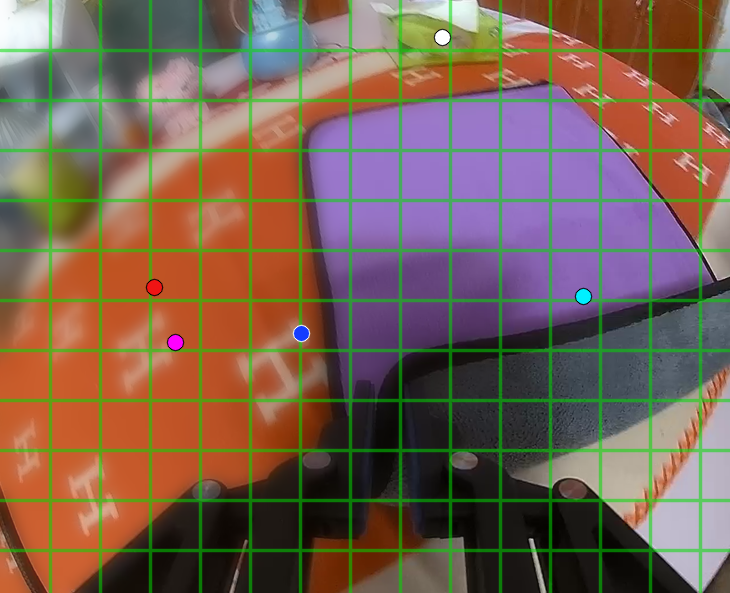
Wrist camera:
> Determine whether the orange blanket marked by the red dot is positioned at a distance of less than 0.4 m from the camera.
yes
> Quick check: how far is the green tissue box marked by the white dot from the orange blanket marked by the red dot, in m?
0.390
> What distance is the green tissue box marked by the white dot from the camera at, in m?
0.321
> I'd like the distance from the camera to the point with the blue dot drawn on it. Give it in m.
0.203
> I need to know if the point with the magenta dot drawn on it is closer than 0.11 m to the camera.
no
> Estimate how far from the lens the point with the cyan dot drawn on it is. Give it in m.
0.186
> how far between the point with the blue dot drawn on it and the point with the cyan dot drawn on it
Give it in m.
0.171
